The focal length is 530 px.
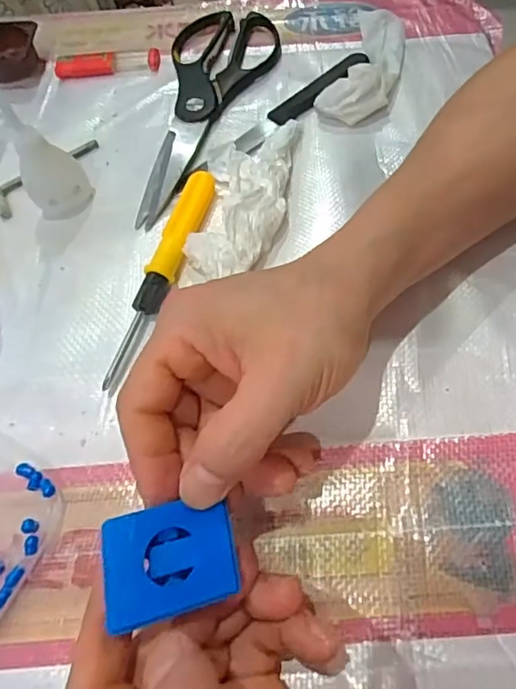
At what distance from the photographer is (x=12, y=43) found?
41.7 cm

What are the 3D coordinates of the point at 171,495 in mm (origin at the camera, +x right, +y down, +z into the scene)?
(-30, 52, 221)

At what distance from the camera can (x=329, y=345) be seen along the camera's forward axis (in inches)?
8.23

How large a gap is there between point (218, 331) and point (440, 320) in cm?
13.5

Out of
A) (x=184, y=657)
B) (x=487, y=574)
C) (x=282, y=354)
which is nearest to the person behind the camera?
(x=184, y=657)

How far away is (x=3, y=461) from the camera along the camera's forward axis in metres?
0.295

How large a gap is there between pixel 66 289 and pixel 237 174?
4.88 inches

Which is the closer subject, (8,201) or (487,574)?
(487,574)

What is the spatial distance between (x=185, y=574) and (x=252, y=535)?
50 mm

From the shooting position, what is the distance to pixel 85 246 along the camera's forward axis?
0.341m

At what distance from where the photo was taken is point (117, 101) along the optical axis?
39.3cm

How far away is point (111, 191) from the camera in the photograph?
1.192 ft

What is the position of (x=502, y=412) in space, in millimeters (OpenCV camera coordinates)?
(121, 31, 262)

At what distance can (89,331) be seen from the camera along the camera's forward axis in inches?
12.49

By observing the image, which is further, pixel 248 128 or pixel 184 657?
pixel 248 128

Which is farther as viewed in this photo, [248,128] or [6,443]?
[248,128]

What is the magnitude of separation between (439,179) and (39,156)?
0.778 ft

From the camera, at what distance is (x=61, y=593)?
26.6cm

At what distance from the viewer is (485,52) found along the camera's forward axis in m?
0.374

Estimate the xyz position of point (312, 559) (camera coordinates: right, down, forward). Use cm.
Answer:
(2.5, 8.7, 25.2)

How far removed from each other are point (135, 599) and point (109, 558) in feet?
0.052

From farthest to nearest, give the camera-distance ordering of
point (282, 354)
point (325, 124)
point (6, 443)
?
1. point (325, 124)
2. point (6, 443)
3. point (282, 354)

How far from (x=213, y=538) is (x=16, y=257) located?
22.3 centimetres
